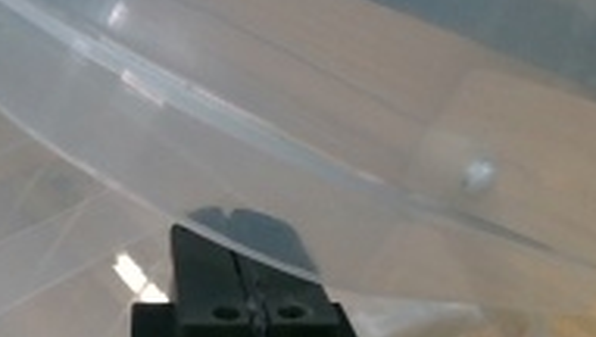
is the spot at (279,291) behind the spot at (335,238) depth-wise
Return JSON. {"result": false}
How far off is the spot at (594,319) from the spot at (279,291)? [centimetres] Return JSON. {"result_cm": 30.7}
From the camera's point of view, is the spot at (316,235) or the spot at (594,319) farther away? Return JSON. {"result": "spot at (594,319)"}
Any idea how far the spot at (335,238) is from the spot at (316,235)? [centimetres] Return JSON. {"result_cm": 0.3}
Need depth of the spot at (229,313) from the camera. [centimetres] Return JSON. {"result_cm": 8.4}
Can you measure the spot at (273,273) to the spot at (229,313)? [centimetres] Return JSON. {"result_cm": 1.3}
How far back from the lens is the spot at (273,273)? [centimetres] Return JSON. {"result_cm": 9.6}
